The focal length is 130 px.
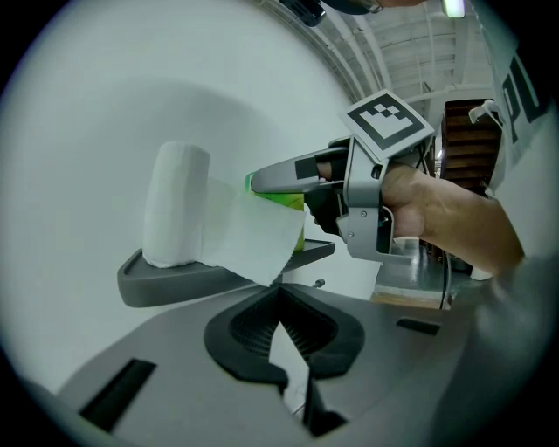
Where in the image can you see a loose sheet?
(254,235)

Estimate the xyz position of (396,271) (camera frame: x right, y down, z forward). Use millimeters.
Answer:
(1986, 838, 1759)

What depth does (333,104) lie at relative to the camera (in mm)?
545

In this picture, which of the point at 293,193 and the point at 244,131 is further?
the point at 244,131

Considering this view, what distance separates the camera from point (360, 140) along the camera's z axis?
0.089 metres

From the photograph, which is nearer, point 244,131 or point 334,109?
point 244,131

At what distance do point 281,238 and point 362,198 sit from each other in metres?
0.081

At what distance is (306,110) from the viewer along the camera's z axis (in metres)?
0.353

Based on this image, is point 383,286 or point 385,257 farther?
point 383,286

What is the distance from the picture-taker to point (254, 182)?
145mm

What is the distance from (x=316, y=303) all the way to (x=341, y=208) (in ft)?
0.447

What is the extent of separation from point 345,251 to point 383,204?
1.559 ft

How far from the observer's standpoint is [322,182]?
0.403 feet

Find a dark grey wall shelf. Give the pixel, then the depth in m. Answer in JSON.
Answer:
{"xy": [174, 284], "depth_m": 0.065}

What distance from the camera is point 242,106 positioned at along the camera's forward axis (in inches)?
7.82

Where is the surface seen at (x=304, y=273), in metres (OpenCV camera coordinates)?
(0.062, 0.133, 0.326)

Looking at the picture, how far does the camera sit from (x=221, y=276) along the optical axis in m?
0.088

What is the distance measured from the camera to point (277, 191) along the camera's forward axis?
13.7cm

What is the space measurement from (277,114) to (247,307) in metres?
0.364

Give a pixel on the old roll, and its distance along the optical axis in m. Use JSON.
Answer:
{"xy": [174, 205], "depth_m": 0.083}
